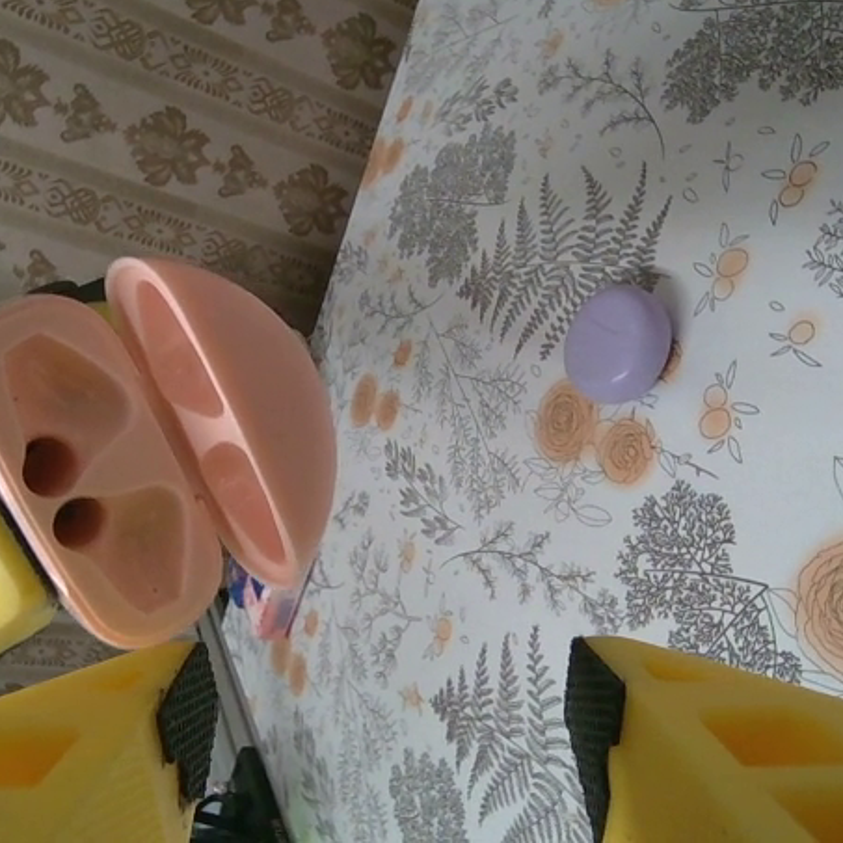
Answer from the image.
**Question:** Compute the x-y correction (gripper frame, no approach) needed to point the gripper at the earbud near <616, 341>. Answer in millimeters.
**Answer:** right 92, down 30

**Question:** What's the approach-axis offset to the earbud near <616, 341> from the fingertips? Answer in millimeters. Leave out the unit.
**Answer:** 198

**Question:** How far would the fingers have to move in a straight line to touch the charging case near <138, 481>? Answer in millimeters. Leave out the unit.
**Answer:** 41

